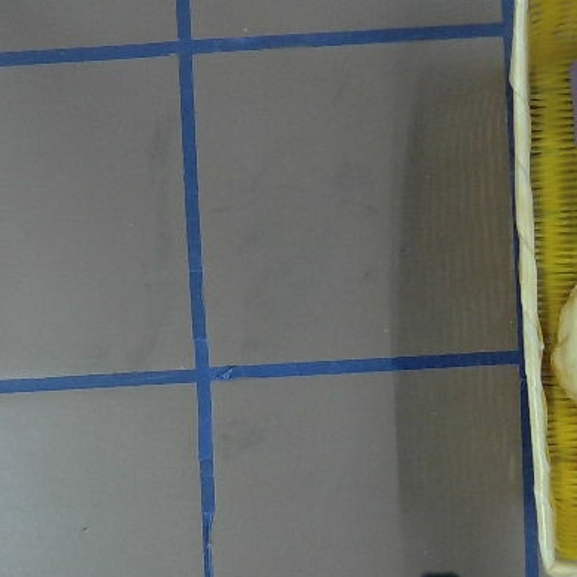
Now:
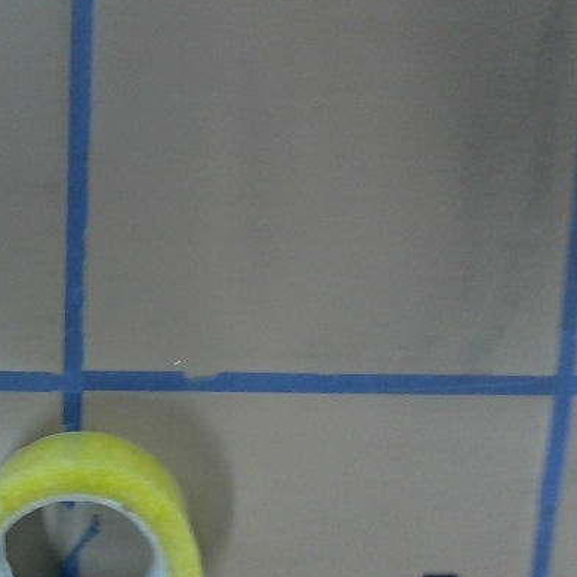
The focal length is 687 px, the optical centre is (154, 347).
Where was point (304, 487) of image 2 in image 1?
[32, 457]
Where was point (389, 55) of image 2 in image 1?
[55, 173]
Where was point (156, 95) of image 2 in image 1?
out of view
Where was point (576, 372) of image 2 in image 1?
[209, 365]
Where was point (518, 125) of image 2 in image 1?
[144, 208]
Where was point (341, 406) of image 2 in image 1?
[51, 399]
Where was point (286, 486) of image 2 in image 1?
[20, 457]
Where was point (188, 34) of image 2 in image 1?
out of view
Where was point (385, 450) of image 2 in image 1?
[85, 428]
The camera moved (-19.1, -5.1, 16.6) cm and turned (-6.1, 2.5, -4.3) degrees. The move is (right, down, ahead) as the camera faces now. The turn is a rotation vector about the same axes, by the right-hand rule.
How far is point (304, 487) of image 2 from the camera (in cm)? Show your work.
In image 1: (32, 457)
Lens distortion: small
With the camera's turn undone = (32, 457) rotated by (6.1, -2.5, 4.3) degrees = (-3, 373)
Parallax in x = -3 − 304 = -307 px
Pixels from centre = -3 − 154 = -157 px
Depth = (focal length × move right − pixels from centre × move ahead) / parallax = (687 × (-19.1) − (-157) × 16.6) / (-307) = (-13121.7 − (-2606.2)) / (-307) = -10515.5 / (-307) = 34.3 cm
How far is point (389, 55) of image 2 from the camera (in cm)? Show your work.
In image 1: (55, 173)
Lens distortion: small
With the camera's turn undone = (55, 173) rotated by (6.1, -2.5, 4.3) degrees = (37, 83)
Parallax in x = 37 − 389 = -352 px
Pixels from centre = 37 − 154 = -117 px
Depth = (focal length × move right − pixels from centre × move ahead) / parallax = (687 × (-19.1) − (-117) × 16.6) / (-352) = (-13121.7 − (-1942.2)) / (-352) = -11179.5 / (-352) = 31.8 cm
